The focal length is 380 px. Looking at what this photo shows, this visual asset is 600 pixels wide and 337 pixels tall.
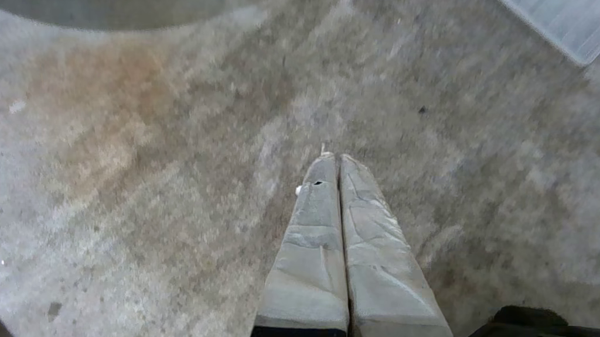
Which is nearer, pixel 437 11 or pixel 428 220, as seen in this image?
pixel 428 220

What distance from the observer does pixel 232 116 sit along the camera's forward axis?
64.0cm

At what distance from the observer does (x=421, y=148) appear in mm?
636

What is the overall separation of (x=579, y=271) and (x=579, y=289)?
29 mm

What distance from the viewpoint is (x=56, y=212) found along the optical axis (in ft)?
1.989

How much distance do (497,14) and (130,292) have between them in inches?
30.67

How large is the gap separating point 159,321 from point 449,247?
0.474m

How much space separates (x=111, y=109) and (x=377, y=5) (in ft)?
1.616

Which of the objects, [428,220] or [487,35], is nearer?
[428,220]

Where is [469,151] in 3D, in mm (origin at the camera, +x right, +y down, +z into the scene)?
(282, -27, 636)

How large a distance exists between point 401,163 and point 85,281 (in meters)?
0.541

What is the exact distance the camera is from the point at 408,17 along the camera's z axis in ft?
2.228

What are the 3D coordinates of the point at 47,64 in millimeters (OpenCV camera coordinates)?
(-432, -177, 653)

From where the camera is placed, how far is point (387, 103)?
25.56 inches

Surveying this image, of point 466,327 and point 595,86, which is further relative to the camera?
point 595,86

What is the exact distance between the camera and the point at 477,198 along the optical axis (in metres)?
0.622

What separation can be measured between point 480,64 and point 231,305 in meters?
0.583

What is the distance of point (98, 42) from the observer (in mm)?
663

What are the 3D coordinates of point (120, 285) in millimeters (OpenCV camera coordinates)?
(-282, 184, 586)

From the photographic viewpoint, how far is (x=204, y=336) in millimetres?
573

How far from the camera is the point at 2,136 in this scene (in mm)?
629
